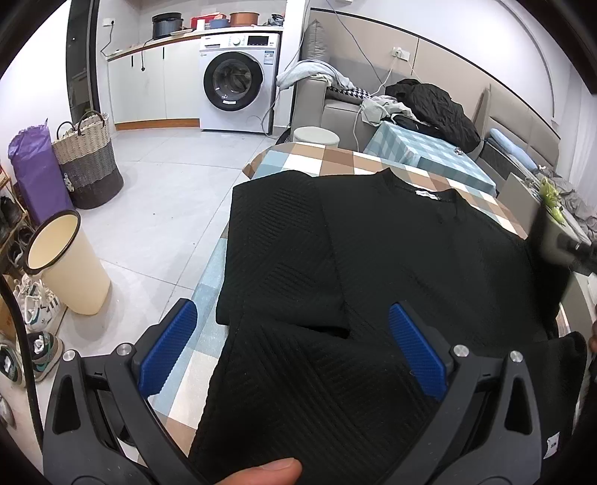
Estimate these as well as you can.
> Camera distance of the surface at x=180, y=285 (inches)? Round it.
I'd estimate 31 in.
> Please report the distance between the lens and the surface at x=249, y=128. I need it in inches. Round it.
74 in.
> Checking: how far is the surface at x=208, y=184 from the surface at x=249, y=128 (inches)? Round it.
I'd say 34 in.
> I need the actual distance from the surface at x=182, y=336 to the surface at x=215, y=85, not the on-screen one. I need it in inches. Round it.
About 83 in, straight-line.
